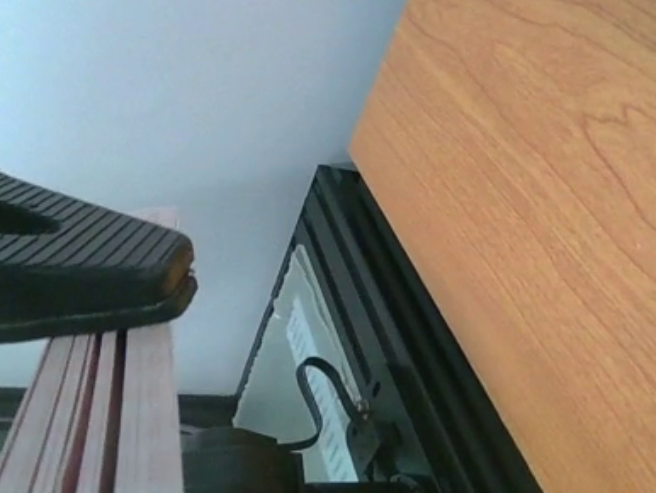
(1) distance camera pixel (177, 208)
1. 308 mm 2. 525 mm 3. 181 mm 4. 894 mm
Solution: 2
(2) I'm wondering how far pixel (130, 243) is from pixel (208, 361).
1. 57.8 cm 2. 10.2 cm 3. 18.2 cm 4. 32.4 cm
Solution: 1
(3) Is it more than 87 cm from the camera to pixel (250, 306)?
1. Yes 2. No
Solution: 2
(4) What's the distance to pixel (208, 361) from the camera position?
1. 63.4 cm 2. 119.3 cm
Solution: 1
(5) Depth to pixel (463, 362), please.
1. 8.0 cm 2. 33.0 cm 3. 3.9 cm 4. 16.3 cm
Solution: 2
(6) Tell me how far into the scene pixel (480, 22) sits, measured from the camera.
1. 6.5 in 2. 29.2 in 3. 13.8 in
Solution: 3
